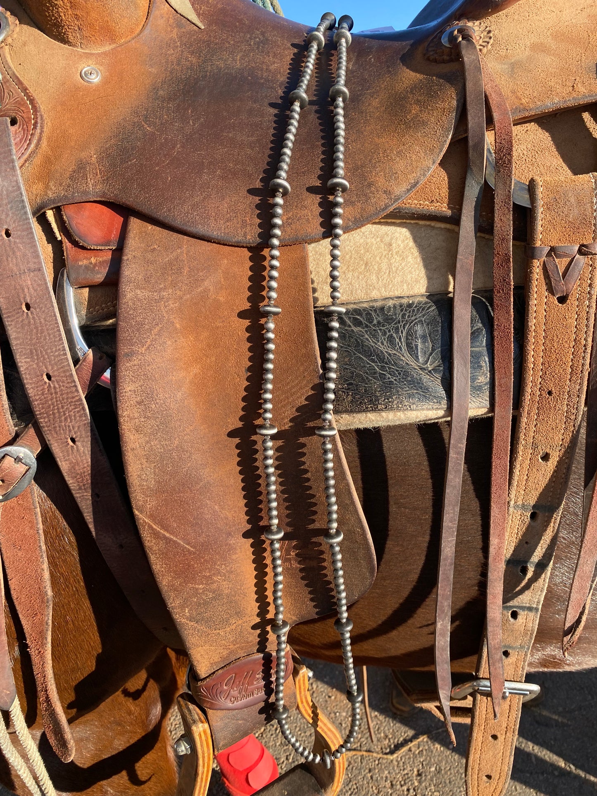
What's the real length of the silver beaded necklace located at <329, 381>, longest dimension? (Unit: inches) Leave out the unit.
23.6
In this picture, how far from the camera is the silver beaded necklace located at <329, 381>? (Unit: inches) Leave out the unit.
20.8
